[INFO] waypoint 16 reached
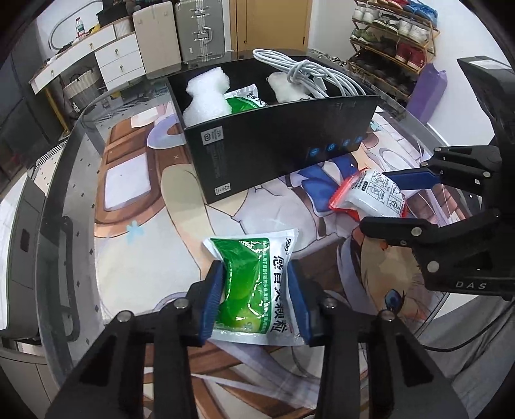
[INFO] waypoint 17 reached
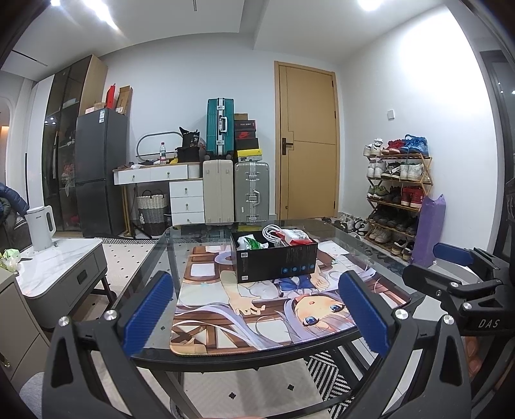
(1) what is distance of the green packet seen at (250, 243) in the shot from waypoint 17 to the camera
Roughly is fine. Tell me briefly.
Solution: Close to 43 cm.
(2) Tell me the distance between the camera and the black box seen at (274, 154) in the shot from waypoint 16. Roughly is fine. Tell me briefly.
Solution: Approximately 14 cm.
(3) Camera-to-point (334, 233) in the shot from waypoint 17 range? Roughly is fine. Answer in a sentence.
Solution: The camera is 72 cm from point (334, 233) in the shot from waypoint 17.
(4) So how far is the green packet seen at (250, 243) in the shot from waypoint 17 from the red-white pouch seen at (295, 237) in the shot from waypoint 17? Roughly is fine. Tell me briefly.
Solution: 10 cm
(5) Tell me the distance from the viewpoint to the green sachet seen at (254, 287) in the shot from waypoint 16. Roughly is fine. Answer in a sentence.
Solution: It's 11 cm away.
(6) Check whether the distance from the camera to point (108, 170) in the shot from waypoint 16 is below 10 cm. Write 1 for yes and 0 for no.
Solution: 0
